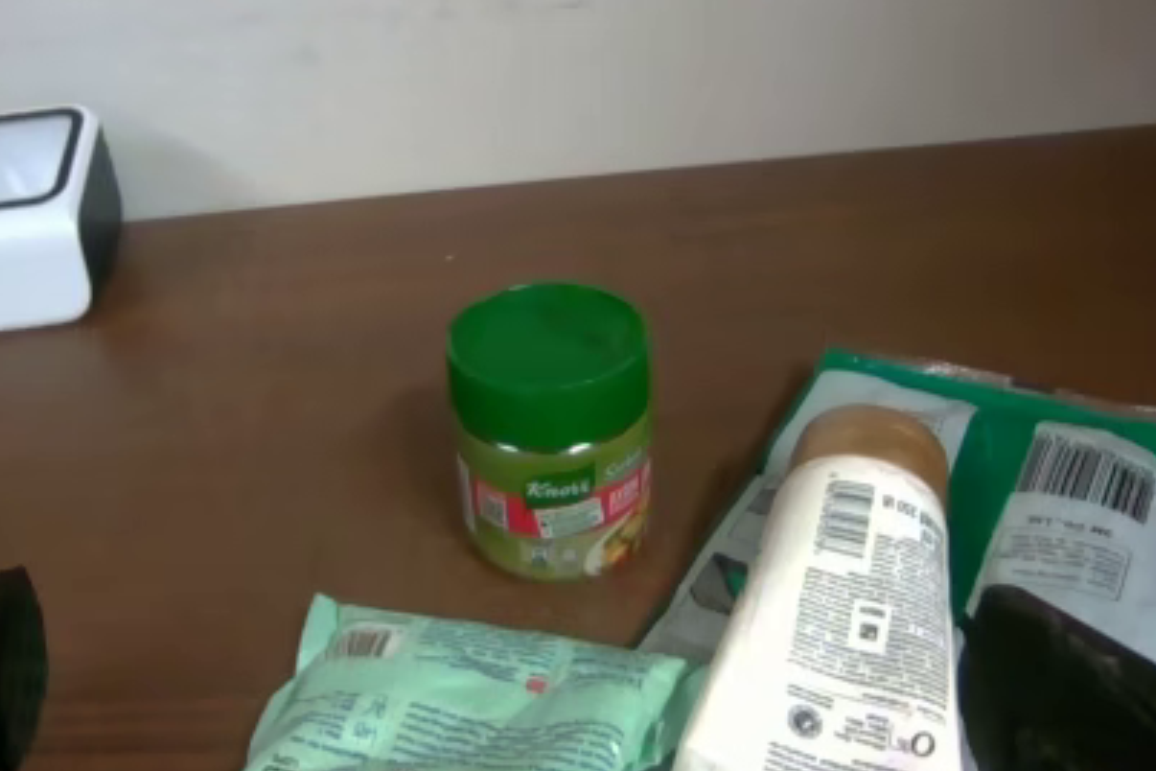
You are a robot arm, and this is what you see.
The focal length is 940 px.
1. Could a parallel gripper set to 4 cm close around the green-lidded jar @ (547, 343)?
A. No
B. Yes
A.
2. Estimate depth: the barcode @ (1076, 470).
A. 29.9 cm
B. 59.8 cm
A.
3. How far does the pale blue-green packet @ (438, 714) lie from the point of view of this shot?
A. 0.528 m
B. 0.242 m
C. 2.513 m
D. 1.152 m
B.
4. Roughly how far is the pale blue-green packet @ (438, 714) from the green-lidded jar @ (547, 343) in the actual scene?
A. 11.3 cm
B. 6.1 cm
A.
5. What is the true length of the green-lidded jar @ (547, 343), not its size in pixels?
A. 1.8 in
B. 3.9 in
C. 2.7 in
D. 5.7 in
B.
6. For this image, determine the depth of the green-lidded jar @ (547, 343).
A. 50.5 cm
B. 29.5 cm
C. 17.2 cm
B.
